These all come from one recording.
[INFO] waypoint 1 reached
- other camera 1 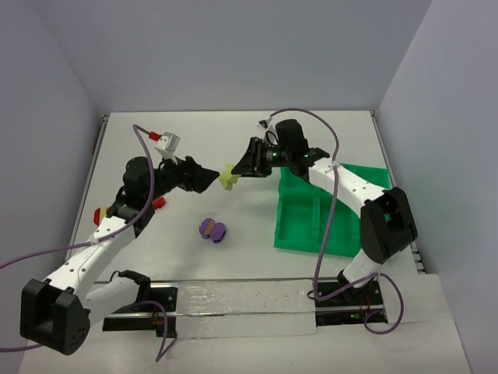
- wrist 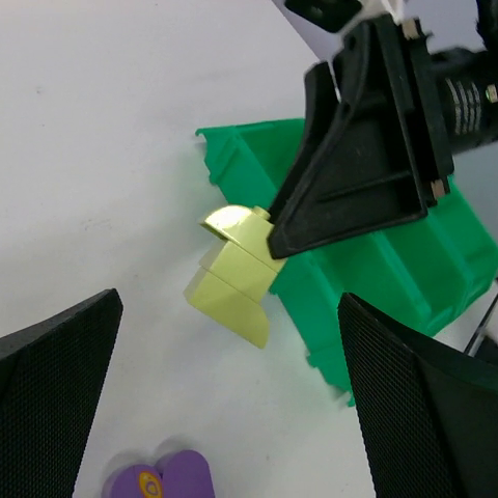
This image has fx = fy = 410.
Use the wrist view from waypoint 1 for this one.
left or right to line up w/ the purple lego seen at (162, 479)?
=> left
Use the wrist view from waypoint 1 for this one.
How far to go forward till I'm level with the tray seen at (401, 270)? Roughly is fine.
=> 0.20 m
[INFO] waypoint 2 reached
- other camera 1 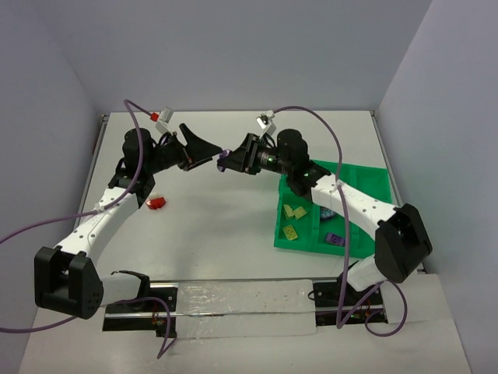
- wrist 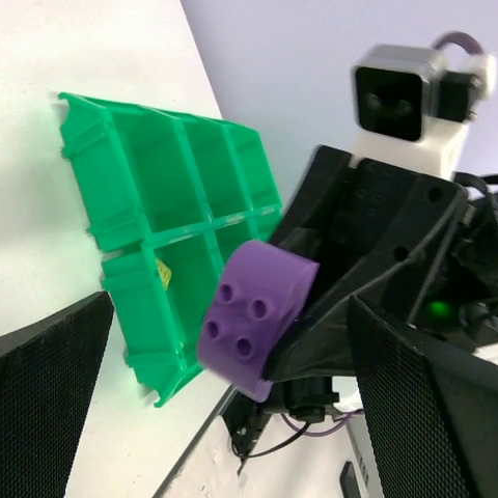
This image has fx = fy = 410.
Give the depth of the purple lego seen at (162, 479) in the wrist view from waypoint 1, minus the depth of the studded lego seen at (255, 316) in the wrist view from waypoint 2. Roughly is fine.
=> 0.14 m
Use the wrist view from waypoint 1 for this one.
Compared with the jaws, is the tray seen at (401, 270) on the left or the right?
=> right
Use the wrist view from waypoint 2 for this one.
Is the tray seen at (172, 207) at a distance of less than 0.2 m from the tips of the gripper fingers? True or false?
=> false
